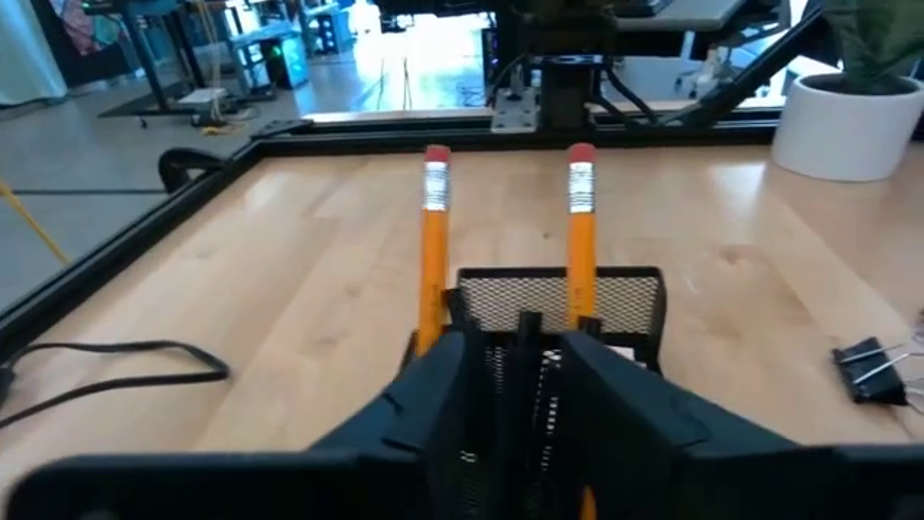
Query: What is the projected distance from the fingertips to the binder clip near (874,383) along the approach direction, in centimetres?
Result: I'd say 9 cm.
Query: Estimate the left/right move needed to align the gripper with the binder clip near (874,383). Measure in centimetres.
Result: 18 cm to the right or so.
